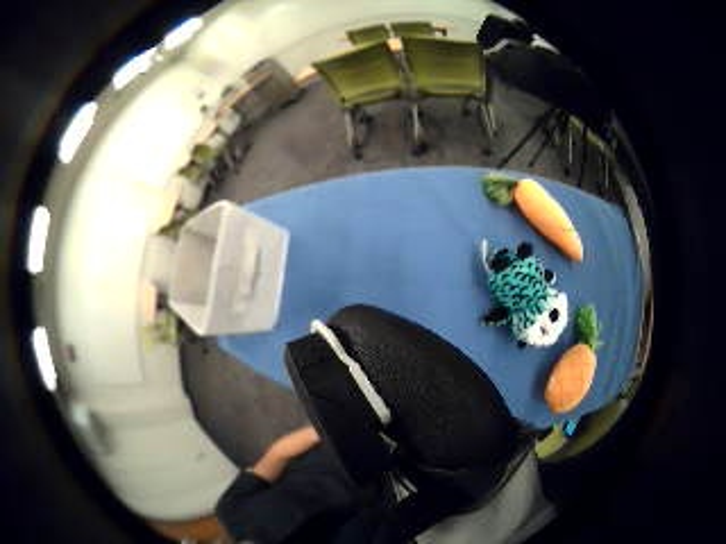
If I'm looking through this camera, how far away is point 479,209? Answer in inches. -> 8.6 inches.
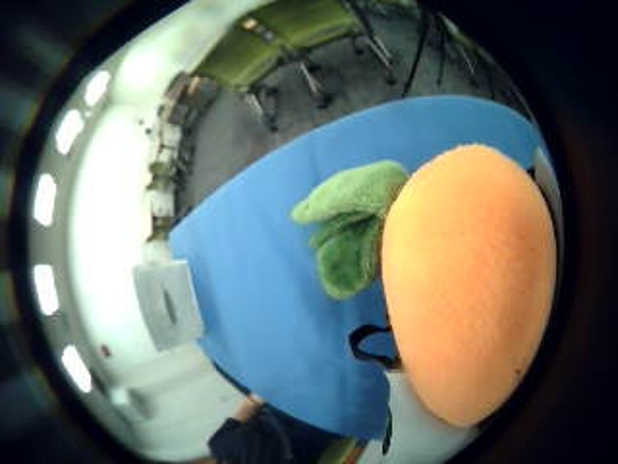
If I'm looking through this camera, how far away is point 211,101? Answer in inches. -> 89.8 inches.
